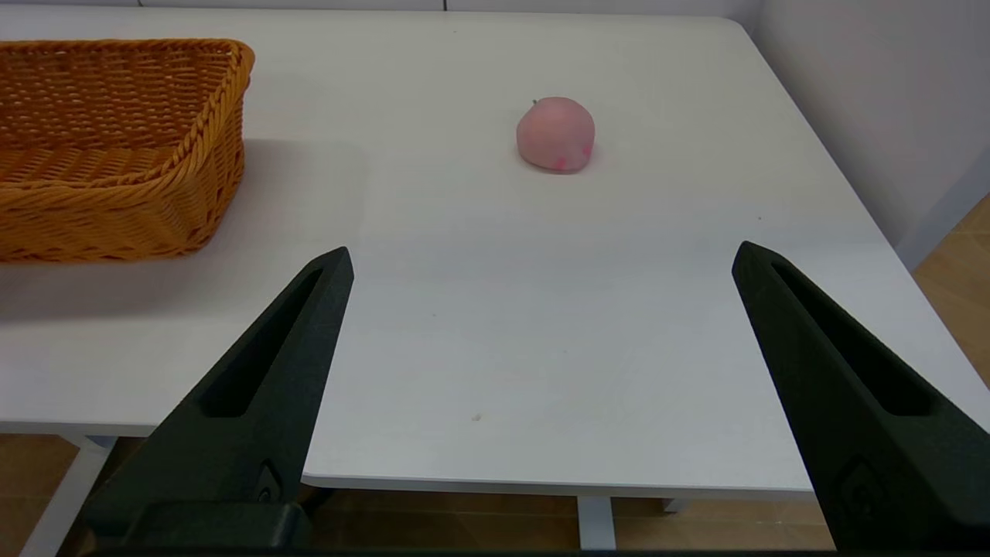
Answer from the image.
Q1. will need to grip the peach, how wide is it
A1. Around 6.5 centimetres

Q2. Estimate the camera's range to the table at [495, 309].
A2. Around 31.6 centimetres

